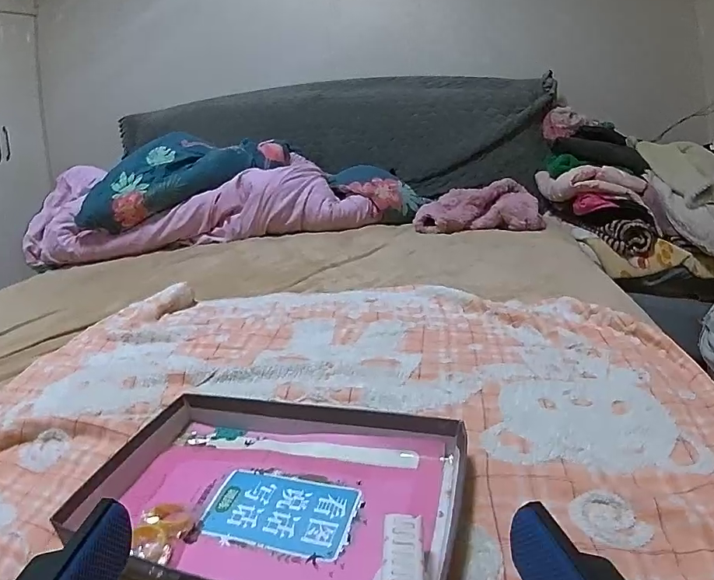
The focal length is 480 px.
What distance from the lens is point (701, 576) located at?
0.24 meters

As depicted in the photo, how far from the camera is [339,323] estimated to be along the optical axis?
77.8 cm

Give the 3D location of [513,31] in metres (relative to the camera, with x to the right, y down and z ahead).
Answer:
(0.759, -1.274, 1.978)

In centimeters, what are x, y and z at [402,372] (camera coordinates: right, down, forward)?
(5.9, 10.4, 60.4)

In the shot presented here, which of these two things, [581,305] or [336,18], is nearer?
[581,305]

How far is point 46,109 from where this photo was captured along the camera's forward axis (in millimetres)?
2453

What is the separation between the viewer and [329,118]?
83.21 inches

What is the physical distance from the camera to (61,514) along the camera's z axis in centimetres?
30.2

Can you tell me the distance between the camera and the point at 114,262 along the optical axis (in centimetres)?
151.3

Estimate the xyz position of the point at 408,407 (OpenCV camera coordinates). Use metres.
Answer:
(0.058, 0.129, 0.518)

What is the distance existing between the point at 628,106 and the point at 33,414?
2.48 m

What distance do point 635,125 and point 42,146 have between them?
333.6 centimetres

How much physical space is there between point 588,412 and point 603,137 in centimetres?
170.4

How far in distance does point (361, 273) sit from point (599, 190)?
998 mm

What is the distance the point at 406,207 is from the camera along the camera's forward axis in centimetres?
165.1

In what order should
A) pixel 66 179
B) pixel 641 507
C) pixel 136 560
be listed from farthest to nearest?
pixel 66 179 > pixel 641 507 > pixel 136 560

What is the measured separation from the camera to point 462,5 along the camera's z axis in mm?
1993

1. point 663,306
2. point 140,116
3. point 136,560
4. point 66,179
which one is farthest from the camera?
point 140,116

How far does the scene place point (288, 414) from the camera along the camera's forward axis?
470 millimetres

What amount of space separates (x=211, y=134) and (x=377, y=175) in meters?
1.01

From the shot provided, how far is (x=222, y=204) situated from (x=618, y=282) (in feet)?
4.57

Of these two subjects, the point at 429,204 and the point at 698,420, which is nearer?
the point at 698,420

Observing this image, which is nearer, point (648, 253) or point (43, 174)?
point (648, 253)
